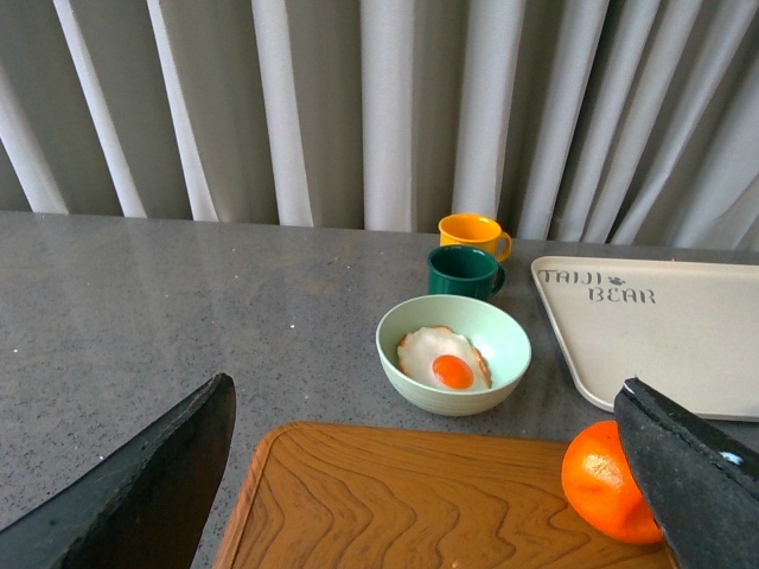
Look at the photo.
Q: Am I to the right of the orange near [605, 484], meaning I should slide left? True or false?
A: False.
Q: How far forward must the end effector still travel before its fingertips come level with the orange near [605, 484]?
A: Around 107 mm to go.
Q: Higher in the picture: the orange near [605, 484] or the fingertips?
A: In the picture, the fingertips appear higher than the orange near [605, 484].
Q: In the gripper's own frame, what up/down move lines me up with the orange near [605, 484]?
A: It's 170 mm down in the gripper's frame.
